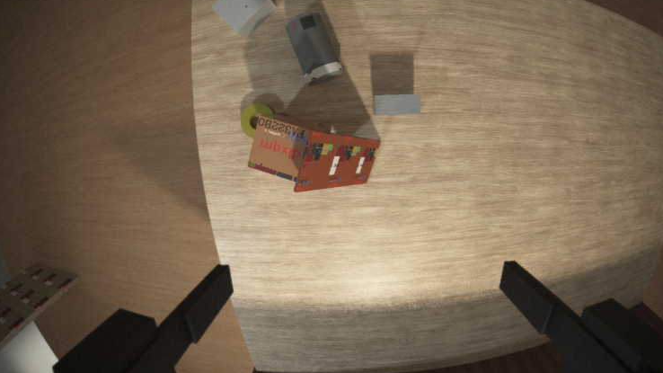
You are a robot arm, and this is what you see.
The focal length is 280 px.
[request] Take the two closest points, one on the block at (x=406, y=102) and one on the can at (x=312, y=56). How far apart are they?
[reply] 68 millimeters
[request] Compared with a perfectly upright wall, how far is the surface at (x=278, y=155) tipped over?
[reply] 90 degrees
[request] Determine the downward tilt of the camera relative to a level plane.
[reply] 73 degrees
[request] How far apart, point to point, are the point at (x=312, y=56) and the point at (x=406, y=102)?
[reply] 175 millimeters
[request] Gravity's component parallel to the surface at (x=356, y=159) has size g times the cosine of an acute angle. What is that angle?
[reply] 33 degrees
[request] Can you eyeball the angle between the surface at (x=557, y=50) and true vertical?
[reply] 90 degrees
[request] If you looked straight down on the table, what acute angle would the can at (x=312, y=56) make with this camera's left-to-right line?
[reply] 68 degrees
